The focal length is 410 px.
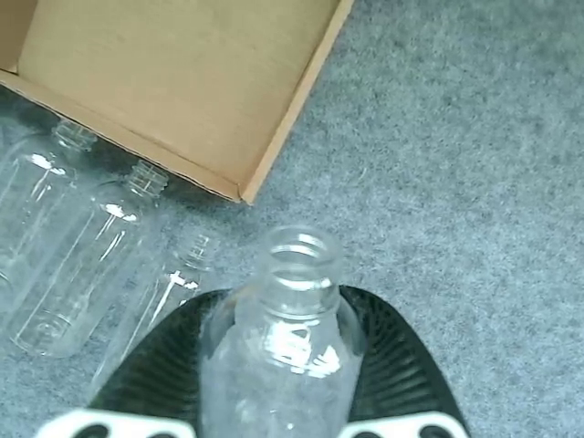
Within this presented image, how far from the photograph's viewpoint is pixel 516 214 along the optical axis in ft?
0.815

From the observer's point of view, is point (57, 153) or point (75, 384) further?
point (75, 384)

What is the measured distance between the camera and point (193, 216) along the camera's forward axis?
9.49 inches

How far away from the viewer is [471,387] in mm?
265

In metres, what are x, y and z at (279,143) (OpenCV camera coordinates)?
(-0.011, -0.036, 0.196)

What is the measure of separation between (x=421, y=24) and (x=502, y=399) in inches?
9.33

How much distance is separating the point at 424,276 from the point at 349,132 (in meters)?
0.099

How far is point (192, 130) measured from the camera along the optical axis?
23.2cm

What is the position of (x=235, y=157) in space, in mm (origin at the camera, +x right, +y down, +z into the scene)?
(-38, -36, 235)

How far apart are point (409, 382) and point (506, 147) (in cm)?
20.0

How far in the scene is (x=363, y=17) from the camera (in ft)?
0.747

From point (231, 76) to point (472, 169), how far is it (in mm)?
149

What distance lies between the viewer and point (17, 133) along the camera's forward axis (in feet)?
0.754

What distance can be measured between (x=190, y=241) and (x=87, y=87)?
0.101 m

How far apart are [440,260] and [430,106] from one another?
9.2 centimetres

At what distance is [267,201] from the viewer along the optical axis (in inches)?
9.50

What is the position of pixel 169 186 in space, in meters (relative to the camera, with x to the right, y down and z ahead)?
(-0.077, -0.019, 0.238)

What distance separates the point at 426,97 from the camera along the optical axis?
0.773 feet

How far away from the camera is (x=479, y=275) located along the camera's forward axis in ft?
0.832
